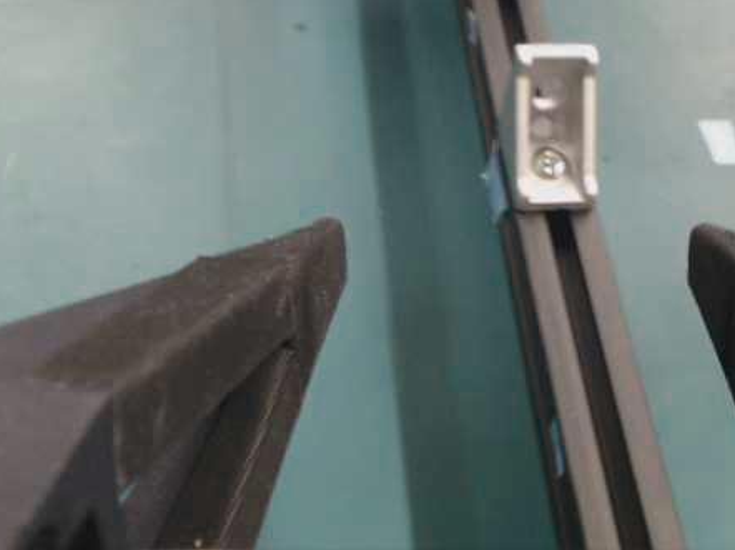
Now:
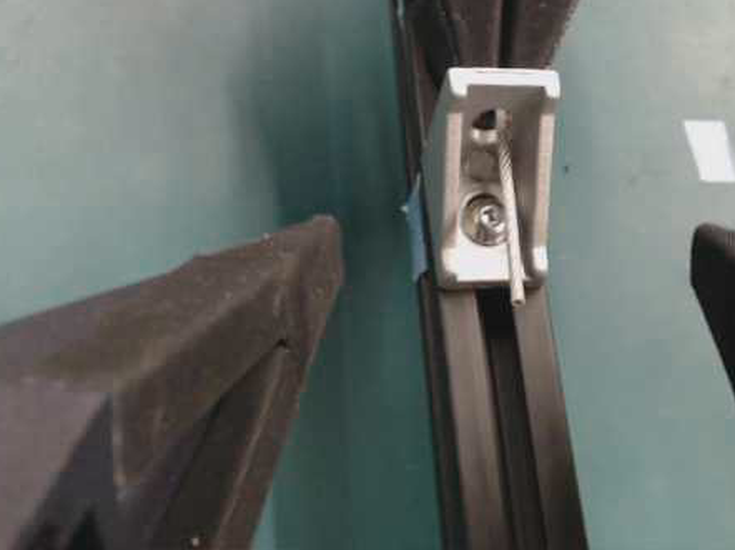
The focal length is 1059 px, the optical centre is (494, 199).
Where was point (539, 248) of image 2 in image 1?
[590, 177]
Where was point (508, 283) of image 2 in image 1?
[568, 203]
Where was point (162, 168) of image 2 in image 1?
[293, 162]
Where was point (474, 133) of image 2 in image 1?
[537, 101]
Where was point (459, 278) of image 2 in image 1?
[532, 200]
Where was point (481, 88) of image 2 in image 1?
[541, 60]
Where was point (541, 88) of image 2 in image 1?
[584, 58]
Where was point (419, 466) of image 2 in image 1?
[506, 366]
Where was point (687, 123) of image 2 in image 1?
[701, 122]
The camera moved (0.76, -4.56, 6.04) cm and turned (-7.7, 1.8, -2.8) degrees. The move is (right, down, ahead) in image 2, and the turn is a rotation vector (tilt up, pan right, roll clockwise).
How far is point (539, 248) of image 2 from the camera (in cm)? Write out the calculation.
Match in image 1: (590, 177)
Lens distortion: small
Corrected for the turn = (590, 177) rotated by (7.7, -1.8, 2.8) degrees = (562, 38)
Shift in y = 38 - 248 = -210 px
Pixels from centre = 38 - 199 = -161 px
Depth = (focal length × move down - pixels from centre × move ahead) / shift = (1059 × (-4.56) - (-161) × 6.04) / (-210) = (-4829.04 - (-972.44)) / (-210) = -3856.6 / (-210) = 18.4 cm
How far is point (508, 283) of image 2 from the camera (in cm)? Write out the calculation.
Match in image 1: (568, 203)
Lens distortion: small
Corrected for the turn = (568, 203) rotated by (7.7, -1.8, 2.8) degrees = (538, 63)
Shift in y = 63 - 283 = -220 px
Pixels from centre = 63 - 199 = -136 px
Depth = (focal length × move down - pixels from centre × move ahead) / shift = (1059 × (-4.56) - (-136) × 6.04) / (-220) = (-4829.04 - (-821.44)) / (-220) = -4007.6 / (-220) = 18.2 cm
